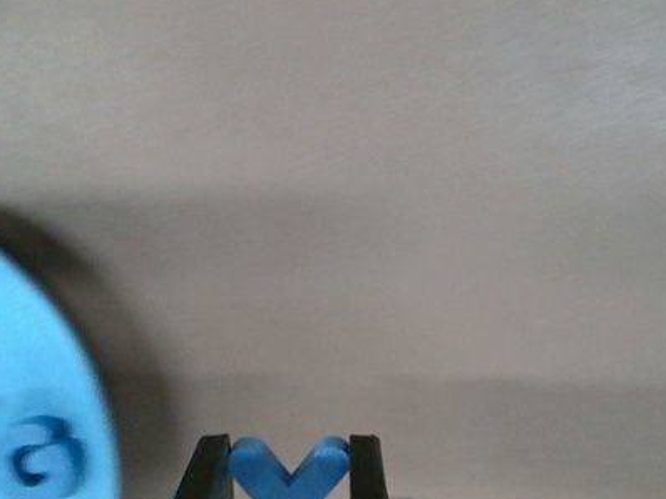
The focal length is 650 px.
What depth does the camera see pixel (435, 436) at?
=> ~242 mm
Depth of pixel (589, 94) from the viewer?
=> ~218 mm
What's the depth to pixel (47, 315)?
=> ~234 mm
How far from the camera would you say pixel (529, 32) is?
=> ~216 mm
